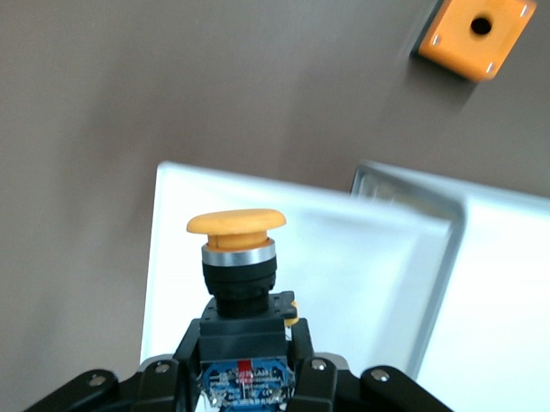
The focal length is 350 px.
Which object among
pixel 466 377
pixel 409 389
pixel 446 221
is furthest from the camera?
pixel 466 377

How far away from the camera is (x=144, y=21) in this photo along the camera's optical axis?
426 mm

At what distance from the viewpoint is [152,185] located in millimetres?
475

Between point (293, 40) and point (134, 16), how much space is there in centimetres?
19.7

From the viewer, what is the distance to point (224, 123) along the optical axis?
1.480 feet

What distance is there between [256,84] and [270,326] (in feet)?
1.198

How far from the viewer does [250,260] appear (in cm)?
13.0

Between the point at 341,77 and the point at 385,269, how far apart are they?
0.867 ft

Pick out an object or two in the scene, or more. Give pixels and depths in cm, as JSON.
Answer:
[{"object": "orange box", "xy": [477, 32], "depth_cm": 35.6}, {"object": "drawer", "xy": [342, 262], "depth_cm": 26.7}, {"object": "yellow cap", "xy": [236, 226], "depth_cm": 13.2}]

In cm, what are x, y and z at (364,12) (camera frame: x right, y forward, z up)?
(10.5, 41.0, 22.8)

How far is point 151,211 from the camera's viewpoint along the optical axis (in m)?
0.485

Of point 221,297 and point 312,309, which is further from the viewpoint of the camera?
point 312,309

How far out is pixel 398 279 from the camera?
0.262m

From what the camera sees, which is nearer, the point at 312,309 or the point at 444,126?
the point at 312,309

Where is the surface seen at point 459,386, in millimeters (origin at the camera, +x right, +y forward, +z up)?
(136, 255, -133)

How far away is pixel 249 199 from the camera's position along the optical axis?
0.251 meters

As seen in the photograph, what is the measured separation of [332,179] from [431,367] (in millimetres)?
261

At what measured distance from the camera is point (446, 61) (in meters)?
0.369
